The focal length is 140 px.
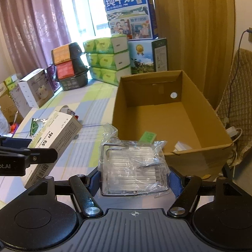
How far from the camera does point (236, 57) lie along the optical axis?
1.861ft

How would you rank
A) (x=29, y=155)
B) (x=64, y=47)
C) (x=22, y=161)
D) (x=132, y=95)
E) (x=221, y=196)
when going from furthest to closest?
(x=64, y=47) → (x=132, y=95) → (x=29, y=155) → (x=22, y=161) → (x=221, y=196)

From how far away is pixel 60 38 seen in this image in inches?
52.54

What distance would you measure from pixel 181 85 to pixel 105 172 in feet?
1.467

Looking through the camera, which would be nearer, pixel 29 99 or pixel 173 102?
pixel 173 102

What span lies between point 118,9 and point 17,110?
4.003 ft

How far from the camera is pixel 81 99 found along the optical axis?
675 millimetres

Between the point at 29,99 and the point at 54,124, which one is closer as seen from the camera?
the point at 54,124

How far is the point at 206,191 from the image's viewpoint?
74 mm

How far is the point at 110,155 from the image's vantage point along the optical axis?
13.2cm

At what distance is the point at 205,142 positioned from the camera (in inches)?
12.47

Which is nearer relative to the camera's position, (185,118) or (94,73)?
(185,118)

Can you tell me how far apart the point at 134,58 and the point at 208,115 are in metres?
0.506

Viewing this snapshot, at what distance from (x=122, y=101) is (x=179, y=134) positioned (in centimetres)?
19.9

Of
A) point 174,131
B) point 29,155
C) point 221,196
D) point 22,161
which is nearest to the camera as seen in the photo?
point 221,196

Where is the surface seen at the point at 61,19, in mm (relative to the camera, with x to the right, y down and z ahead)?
(-734, -1177, 1169)

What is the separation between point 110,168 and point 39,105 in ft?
2.483

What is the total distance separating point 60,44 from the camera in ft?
4.539

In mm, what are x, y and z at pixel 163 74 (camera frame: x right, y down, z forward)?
(121, -171, 445)

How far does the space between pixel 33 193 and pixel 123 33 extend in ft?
2.425

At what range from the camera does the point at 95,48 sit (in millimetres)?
643

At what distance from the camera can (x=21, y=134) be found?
559mm

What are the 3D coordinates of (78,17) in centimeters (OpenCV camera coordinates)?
(-59.7, -132.4, 133.9)
